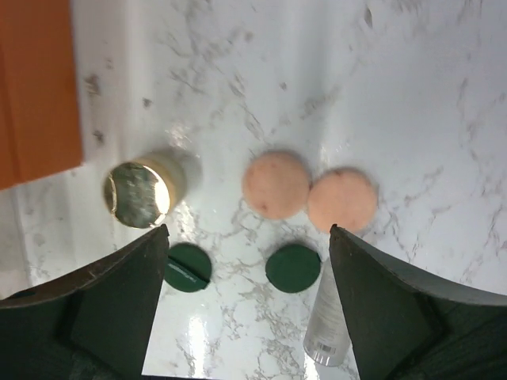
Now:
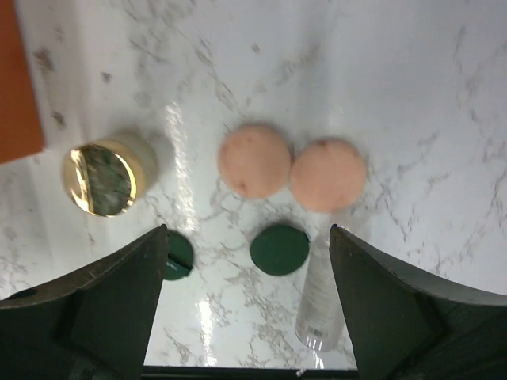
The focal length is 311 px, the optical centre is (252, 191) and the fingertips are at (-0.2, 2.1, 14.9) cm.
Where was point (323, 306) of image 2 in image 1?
[332, 322]
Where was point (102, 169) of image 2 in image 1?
[141, 184]
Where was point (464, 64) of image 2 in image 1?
[466, 110]
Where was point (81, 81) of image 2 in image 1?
[124, 105]
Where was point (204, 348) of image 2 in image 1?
[213, 361]
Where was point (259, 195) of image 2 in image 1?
[277, 216]
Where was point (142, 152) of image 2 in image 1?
[174, 171]
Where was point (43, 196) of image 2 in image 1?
[75, 207]
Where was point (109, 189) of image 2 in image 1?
[145, 204]
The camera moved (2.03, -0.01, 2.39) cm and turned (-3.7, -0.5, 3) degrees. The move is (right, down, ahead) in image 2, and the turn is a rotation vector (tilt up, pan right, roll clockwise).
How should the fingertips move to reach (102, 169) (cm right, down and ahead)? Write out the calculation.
Same point in image 1: (141, 184)
Lens distortion: small
Without the rotation = (141, 184) rotated by (3.7, 0.5, -3) degrees = (143, 170)
Shift in x = 143 - 102 = 41 px
Pixels from centre = 143 - 252 = -109 px
Depth = (focal length * move right - pixels from centre * move ahead) / shift = (311 * 2.03 - (-109) * 2.39) / 41 = (631.33 - (-260.51)) / 41 = 891.84 / 41 = 21.8 cm
Right of the camera = (x - centre x) * depth / focal length = (102 - 252) * 21.8 / 311 = -10.5 cm
Down from the camera = (y - centre y) * depth / focal length = (169 - 191) * 21.8 / 311 = -1.5 cm
Offset = (right, down, depth) - fingertips = (-10.5, -1.5, 21.8) - (-0.2, 2.1, 14.9) = (-10.3, -3.6, 6.9) cm
Between the fingers? no
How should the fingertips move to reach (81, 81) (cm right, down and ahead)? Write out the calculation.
Same point in image 1: (124, 105)
Lens distortion: small
Without the rotation = (124, 105) rotated by (3.7, 0.5, -3) degrees = (120, 90)
Shift in x = 120 - 81 = 39 px
Pixels from centre = 120 - 252 = -132 px
Depth = (focal length * move right - pixels from centre * move ahead) / shift = (311 * 2.03 - (-132) * 2.39) / 39 = (631.33 - (-315.48)) / 39 = 946.81 / 39 = 24.3 cm
Right of the camera = (x - centre x) * depth / focal length = (81 - 252) * 24.3 / 311 = -13.4 cm
Down from the camera = (y - centre y) * depth / focal length = (81 - 191) * 24.3 / 311 = -8.6 cm
Offset = (right, down, depth) - fingertips = (-13.4, -8.6, 24.3) - (-0.2, 2.1, 14.9) = (-13.2, -10.7, 9.4) cm
Between the fingers? no
